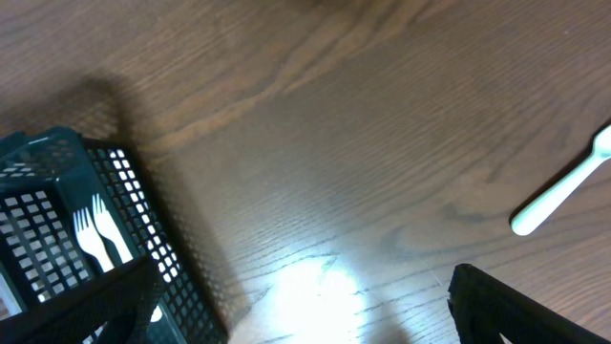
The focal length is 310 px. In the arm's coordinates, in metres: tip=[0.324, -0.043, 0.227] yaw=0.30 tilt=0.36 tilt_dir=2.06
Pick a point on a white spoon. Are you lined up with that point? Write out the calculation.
White spoon: at (541, 206)
Going straight down, the gripper lands at: (320, 186)
Gap right in the picture ≈ 0.226 m
Gap up in the picture ≈ -0.018 m
Picture right, in the arm's axes = (cos(yaw), sin(yaw)) = (cos(0.30), sin(0.30)) = (0.955, 0.296)
Picture up, in the arm's axes = (-sin(yaw), cos(yaw)) = (-0.296, 0.955)
Move = gap right × picture right + gap up × picture up = 0.226 × (0.955, 0.296) + (-0.018) × (-0.296, 0.955) = (0.221, 0.050) m
Target = tip + move = (0.324, -0.043) + (0.221, 0.050) = (0.545, 0.007) m
Distance to move = √(0.221² + 0.050²) = 0.227 m
Lined up (within 0.02 m)? 0.227 ≥ 0.02, so no
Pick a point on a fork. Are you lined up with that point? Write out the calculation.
Fork: at (88, 237)
Going straight down, the gripper lands at: (320, 186)
Gap right in the picture ≈ -0.259 m
Gap up in the picture ≈ -0.059 m
Picture right, in the arm's axes = (cos(yaw), sin(yaw)) = (cos(0.30), sin(0.30)) = (0.955, 0.296)
Picture up, in the arm's axes = (-sin(yaw), cos(yaw)) = (-0.296, 0.955)
Move = gap right × picture right + gap up × picture up = -0.259 × (0.955, 0.296) + (-0.059) × (-0.296, 0.955) = (-0.230, -0.133) m
Target = tip + move = (0.324, -0.043) + (-0.230, -0.133) = (0.094, -0.176) m
Distance to move = √((-0.230)² + (-0.133)²) = 0.266 m
Lined up (within 0.02 m)? 0.266 ≥ 0.02, so no
